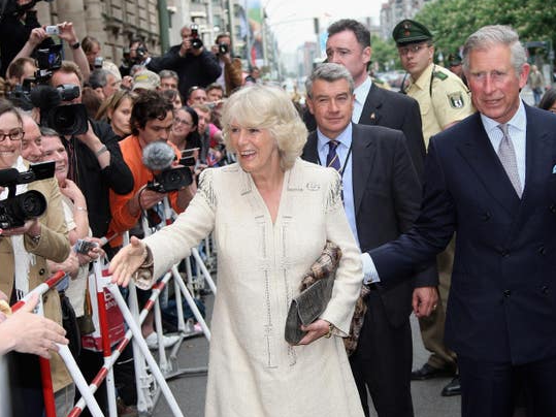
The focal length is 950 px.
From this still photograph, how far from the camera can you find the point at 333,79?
16.1 ft

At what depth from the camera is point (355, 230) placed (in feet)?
16.0

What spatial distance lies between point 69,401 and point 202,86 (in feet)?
22.3

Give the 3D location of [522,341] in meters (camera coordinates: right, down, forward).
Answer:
(1.04, 0.56, 4.02)

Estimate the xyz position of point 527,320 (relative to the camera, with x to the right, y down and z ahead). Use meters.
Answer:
(1.06, 0.47, 4.02)

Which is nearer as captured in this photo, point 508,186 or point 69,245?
point 508,186

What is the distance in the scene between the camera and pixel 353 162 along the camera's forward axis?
16.1ft

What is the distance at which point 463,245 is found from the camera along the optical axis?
4163 millimetres

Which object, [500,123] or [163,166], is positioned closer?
[500,123]

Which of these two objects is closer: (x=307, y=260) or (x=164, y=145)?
(x=307, y=260)

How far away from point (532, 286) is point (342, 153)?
1370 millimetres

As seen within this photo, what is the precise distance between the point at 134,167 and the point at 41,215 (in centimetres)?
242

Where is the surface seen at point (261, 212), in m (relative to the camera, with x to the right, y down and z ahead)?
(-0.07, 0.01, 3.91)

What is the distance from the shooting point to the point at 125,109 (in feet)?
25.6

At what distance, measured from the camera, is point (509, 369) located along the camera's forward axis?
4.07 metres

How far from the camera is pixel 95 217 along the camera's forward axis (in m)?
6.44

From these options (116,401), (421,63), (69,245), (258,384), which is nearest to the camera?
(258,384)

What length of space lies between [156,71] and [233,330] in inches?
352

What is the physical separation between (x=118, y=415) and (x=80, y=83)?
121 inches

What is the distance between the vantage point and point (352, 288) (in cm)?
402

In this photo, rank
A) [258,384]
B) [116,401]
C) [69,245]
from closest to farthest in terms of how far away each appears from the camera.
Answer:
[258,384]
[69,245]
[116,401]

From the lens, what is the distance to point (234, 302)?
3.89 meters

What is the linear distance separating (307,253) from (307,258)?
2 centimetres
